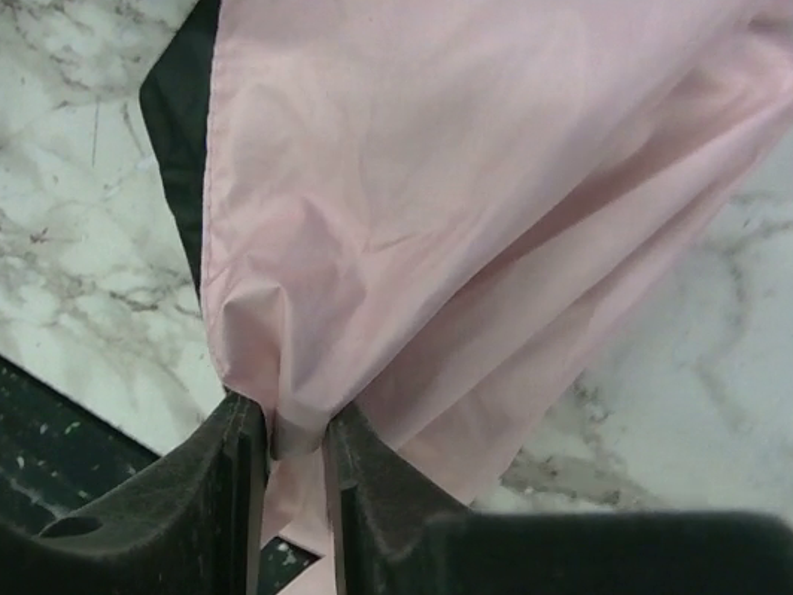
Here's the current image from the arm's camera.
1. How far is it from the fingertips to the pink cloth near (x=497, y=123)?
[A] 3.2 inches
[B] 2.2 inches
[A] 3.2 inches
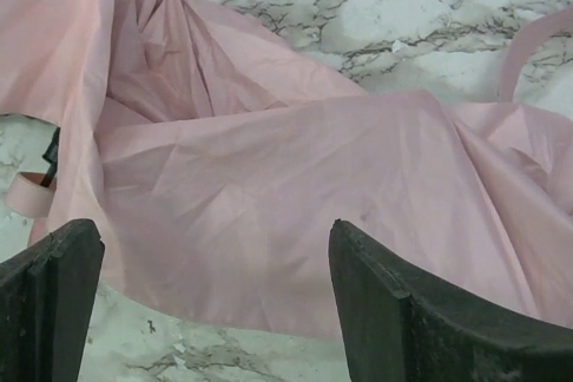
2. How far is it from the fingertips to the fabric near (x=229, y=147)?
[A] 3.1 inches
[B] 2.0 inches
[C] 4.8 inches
[A] 3.1 inches
